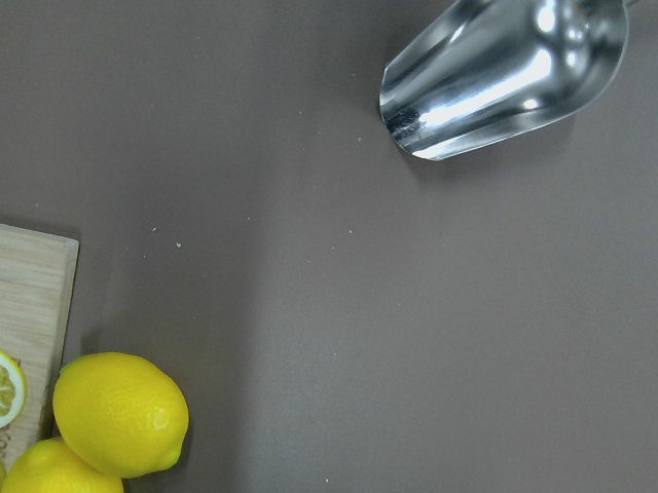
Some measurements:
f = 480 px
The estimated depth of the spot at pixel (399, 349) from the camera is 33.9 cm.
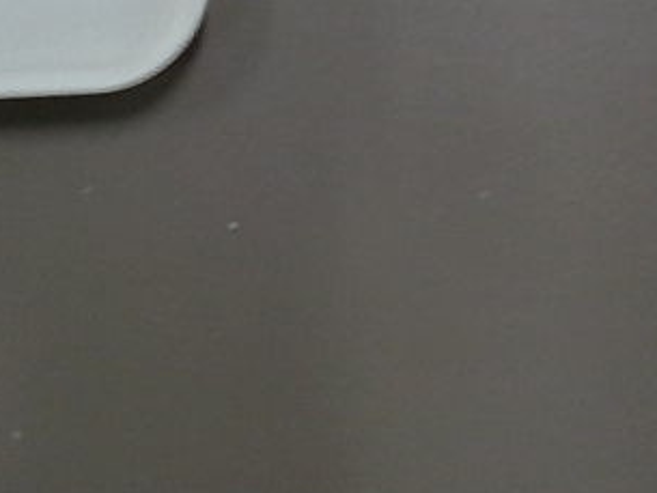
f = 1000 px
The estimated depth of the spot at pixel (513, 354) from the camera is 30.6 cm.
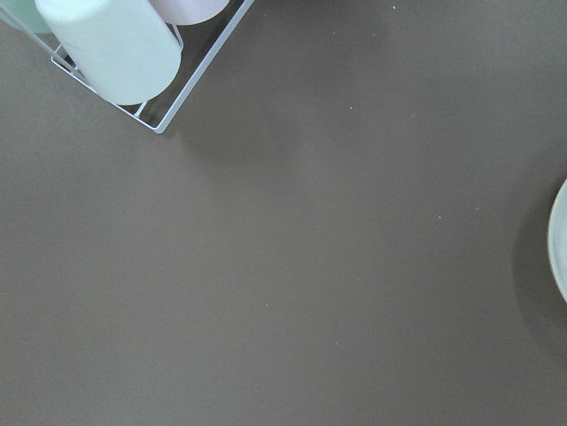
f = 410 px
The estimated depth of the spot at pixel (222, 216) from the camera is 38.8 cm.
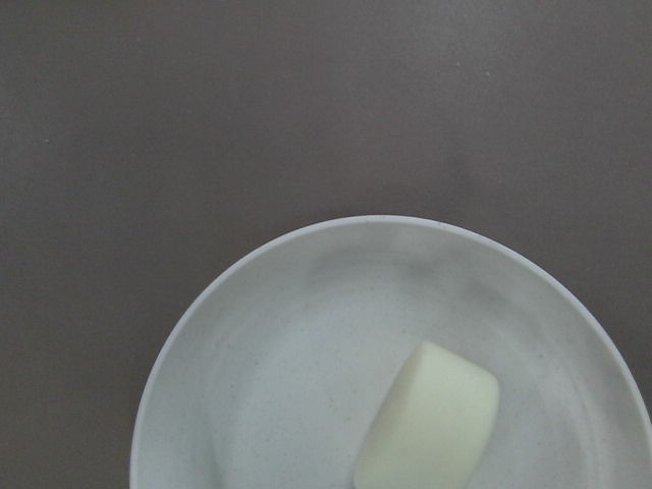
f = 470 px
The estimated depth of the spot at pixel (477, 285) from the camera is 20.7 cm.
